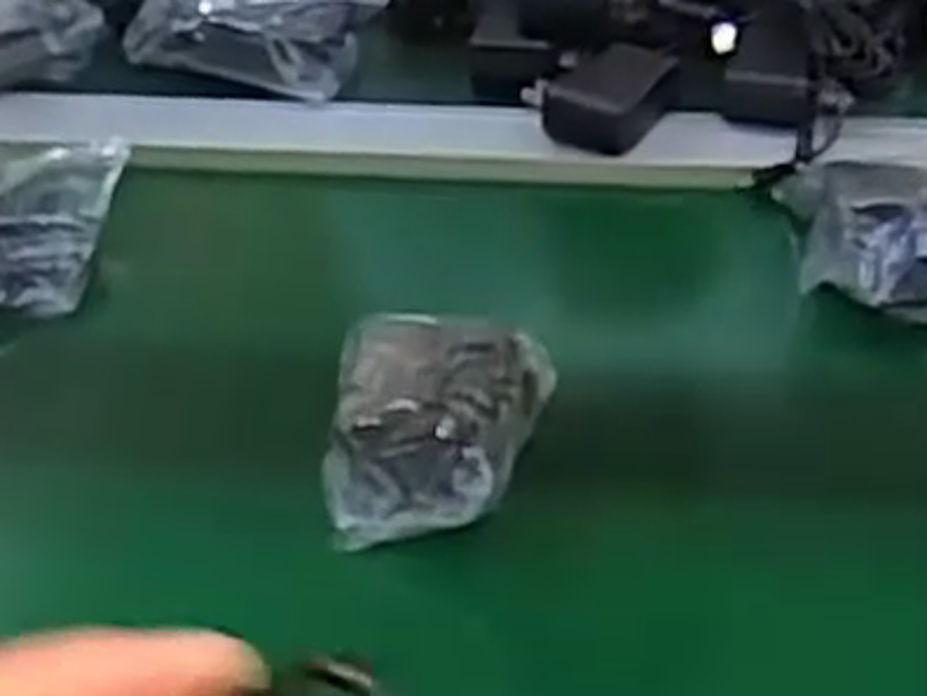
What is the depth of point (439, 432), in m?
0.59
